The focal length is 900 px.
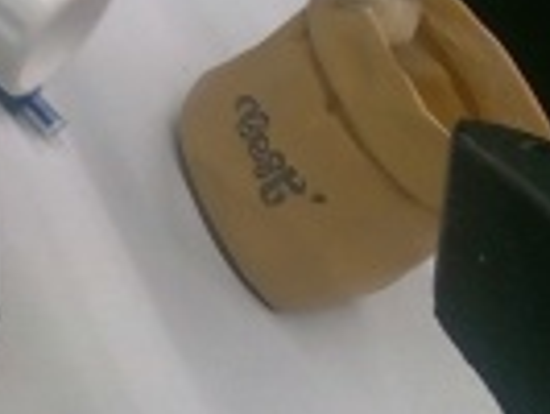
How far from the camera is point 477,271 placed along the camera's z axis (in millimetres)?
96

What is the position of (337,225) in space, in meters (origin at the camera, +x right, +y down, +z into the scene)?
(0.015, 0.004, 0.238)

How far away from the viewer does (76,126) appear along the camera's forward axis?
25.0 centimetres

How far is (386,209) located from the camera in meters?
0.233

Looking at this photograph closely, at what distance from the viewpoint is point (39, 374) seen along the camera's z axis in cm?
19.7

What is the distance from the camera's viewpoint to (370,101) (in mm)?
224

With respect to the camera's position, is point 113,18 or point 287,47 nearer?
point 287,47

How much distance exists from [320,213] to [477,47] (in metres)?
0.076

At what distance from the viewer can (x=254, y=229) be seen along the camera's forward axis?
0.248m

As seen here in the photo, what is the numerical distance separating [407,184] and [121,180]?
3.09 inches

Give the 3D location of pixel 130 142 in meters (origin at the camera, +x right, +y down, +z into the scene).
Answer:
(-0.043, -0.019, 0.262)

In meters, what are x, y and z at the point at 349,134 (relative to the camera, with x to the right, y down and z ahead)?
(0.018, -0.018, 0.228)

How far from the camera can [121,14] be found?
0.296 m

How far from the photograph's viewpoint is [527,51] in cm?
199.0

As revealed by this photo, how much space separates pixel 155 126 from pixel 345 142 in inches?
2.78

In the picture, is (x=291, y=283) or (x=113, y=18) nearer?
(x=291, y=283)

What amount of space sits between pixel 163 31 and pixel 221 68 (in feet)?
0.178

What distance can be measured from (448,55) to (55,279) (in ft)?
0.449

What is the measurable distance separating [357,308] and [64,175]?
10.6cm

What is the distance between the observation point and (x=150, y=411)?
21.4 centimetres
